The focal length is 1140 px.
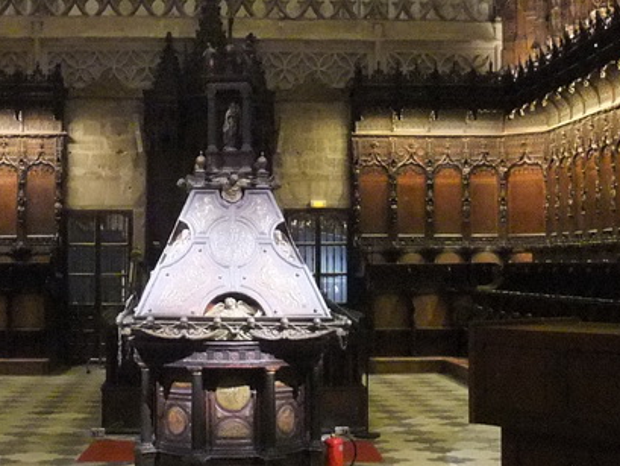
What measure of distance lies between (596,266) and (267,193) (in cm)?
397

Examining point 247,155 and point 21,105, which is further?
point 21,105

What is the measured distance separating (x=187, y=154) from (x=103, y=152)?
6.08 ft

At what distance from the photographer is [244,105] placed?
10589mm

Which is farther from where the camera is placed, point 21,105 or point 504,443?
point 21,105

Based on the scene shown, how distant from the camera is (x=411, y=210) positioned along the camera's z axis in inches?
709

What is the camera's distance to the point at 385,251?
17817 mm

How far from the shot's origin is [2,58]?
1792 cm

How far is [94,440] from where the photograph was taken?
896cm

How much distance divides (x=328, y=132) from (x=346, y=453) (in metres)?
11.7

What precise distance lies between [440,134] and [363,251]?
88.8 inches

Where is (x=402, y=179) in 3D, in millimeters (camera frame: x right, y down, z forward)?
(1438, -843, 18009)

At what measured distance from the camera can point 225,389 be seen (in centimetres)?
674

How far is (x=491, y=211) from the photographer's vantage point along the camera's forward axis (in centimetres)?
1798

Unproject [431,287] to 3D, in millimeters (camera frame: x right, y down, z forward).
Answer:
(1821, 814, 17520)

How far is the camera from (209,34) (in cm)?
1582

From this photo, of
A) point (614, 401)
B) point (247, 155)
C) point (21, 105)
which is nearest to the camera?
point (614, 401)

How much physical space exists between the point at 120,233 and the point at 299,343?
38.2 feet

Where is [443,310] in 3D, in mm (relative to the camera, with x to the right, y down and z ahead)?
(2011, 1162, 17616)

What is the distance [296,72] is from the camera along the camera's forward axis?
18336 millimetres

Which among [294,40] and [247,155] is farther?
[294,40]

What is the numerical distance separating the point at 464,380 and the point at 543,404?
10716mm

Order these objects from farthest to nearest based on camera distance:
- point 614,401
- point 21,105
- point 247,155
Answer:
point 21,105, point 247,155, point 614,401
